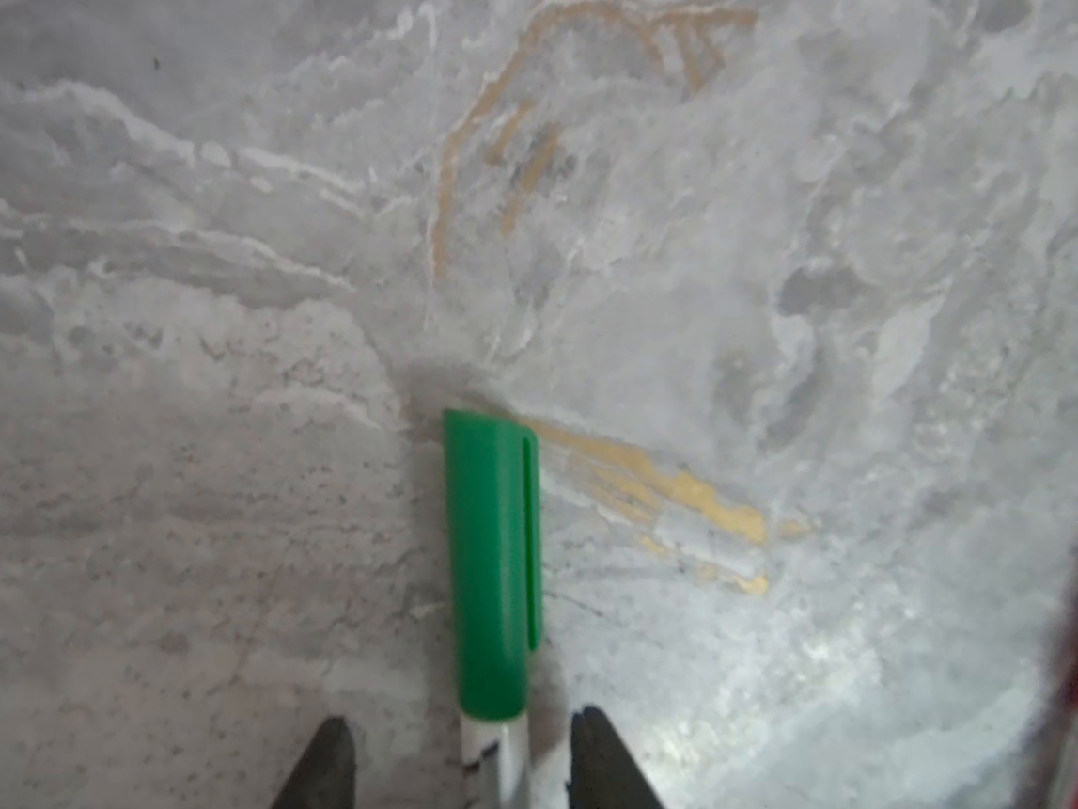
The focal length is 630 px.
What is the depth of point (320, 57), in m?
0.093
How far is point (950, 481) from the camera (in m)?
0.107
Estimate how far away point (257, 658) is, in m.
0.094
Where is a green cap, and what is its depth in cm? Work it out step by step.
Location: (490, 449)
Edge pixels: (490, 417), (501, 721)
Apparent size = √((501 − 490)² + (721 − 417)²) = 304 px
Actual size ≈ 4.1 cm
Depth = focal length × actual size ÷ apparent size = 630 × 4.1 ÷ 304 = 8.5 cm
